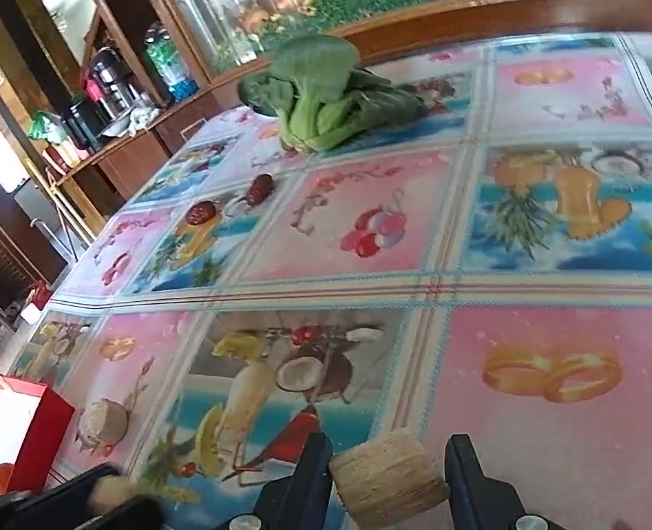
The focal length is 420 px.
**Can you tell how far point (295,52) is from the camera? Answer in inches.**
Looks like 13.2 inches.

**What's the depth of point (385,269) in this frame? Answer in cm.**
I'd estimate 22.0 centimeters.

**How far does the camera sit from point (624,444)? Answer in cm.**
That's 10.6 centimeters.

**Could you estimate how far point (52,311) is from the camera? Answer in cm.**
Maybe 40.0 centimeters.

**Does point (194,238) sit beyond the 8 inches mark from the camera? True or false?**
True

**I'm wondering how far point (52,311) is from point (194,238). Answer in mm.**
That's roughly 205 millimeters.

